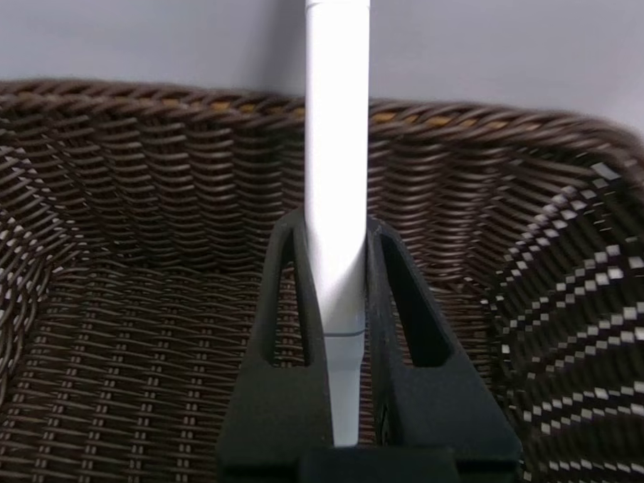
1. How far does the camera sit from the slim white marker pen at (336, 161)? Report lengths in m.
Roughly 0.137 m.
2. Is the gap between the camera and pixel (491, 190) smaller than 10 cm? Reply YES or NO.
NO
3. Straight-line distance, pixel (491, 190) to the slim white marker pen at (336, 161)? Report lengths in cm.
8.9 cm
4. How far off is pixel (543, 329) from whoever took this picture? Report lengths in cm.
I'd say 19.8 cm.
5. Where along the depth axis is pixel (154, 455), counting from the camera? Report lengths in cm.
Maybe 19.5 cm.
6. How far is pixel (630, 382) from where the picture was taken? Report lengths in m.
Estimated at 0.155 m.
